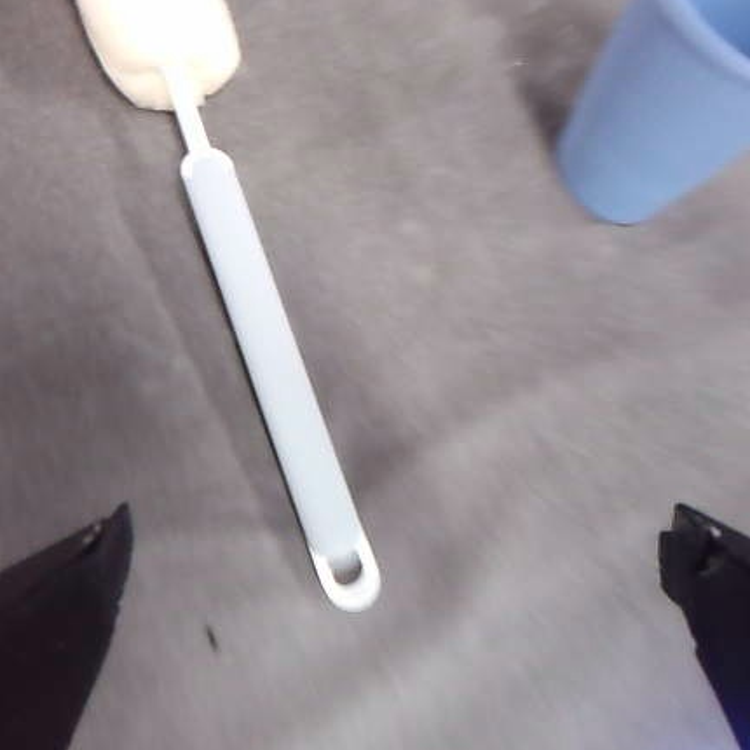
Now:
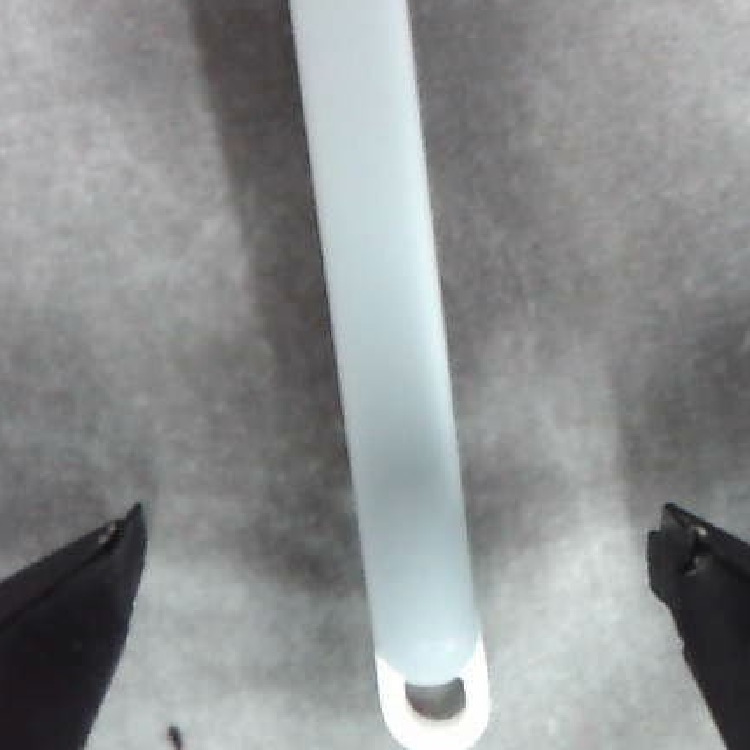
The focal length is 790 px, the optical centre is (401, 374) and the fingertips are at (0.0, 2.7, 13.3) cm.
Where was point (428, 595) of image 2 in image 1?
[330, 507]
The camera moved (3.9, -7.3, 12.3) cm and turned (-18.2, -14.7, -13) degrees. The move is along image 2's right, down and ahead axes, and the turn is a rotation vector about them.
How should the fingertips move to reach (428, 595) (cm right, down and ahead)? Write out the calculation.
Same point in image 1: (330, 507)
Lens distortion: small
With the camera's turn undone = (330, 507) rotated by (18.2, 14.7, 13) degrees = (535, 259)
Disparity in y = 259 - 595 = -336 px
Pixels from centre = 259 - 374 = -115 px
Depth = (focal length * move down - pixels from centre * move ahead) / disparity = (790 * (-7.3) - (-115) * 12.3) / (-336) = (-5767 - (-1414.5)) / (-336) = -4352.5 / (-336) = 13.0 cm
Right of the camera = (x - centre x) * depth / focal length = (428 - 401) * 13.0 / 790 = 0.4 cm
Down from the camera = (y - centre y) * depth / focal length = (595 - 374) * 13.0 / 790 = 3.6 cm
Offset = (right, down, depth) - fingertips = (0.4, 3.6, 13.0) - (0.0, 2.7, 13.3) = (0.4, 0.9, -0.3) cm
Would the fingertips close on that exact spot? yes
